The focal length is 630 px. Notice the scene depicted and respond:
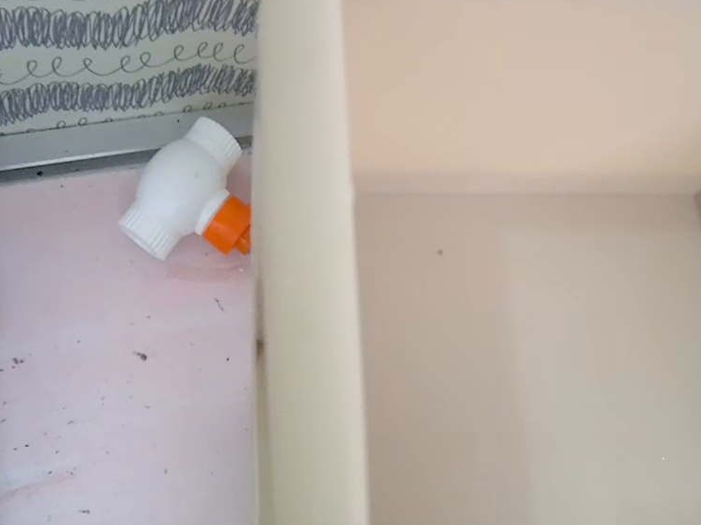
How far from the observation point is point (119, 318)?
13.27 inches

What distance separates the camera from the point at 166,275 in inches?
13.74

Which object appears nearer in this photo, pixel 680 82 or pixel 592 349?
pixel 680 82

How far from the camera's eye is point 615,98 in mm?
129

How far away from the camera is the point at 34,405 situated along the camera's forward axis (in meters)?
0.316

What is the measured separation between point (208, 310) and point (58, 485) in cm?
11.0

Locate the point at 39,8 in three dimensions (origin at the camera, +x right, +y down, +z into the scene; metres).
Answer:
(-0.148, -0.112, 0.301)

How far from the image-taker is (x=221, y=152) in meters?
0.340

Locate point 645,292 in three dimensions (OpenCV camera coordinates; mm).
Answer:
(77, 8, 169)

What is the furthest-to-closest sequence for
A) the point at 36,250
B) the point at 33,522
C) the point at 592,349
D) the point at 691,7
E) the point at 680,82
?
the point at 36,250, the point at 33,522, the point at 592,349, the point at 680,82, the point at 691,7

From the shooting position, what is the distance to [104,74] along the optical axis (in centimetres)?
35.0

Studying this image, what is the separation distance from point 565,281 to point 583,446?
0.128 feet

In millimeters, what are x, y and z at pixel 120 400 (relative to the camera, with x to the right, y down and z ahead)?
(-120, 67, 324)

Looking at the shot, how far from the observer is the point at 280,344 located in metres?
0.071

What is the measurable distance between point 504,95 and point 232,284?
25.2 centimetres

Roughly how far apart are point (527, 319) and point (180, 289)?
23.1cm

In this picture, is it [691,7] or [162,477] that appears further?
[162,477]

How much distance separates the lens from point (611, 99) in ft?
0.424

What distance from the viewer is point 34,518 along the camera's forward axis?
29.9cm

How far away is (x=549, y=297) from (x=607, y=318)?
0.016m

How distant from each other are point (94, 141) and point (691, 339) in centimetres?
33.7

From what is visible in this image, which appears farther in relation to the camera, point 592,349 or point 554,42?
point 592,349

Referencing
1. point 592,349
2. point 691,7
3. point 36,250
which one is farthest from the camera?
point 36,250
